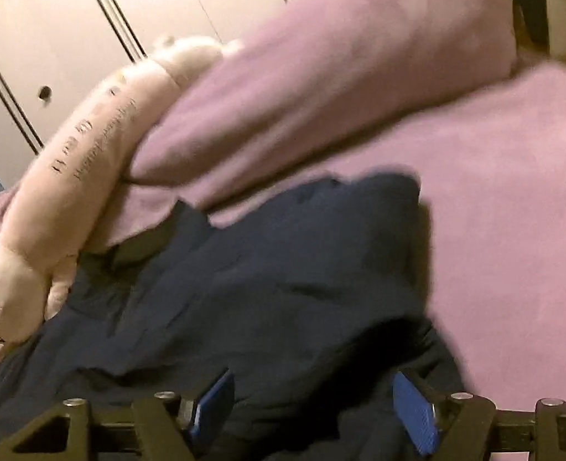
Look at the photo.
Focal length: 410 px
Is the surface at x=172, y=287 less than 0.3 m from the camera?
no
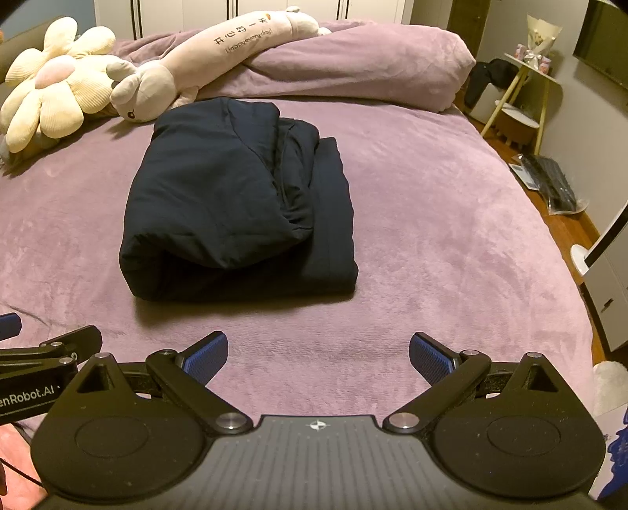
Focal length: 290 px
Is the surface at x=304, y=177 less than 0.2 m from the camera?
no
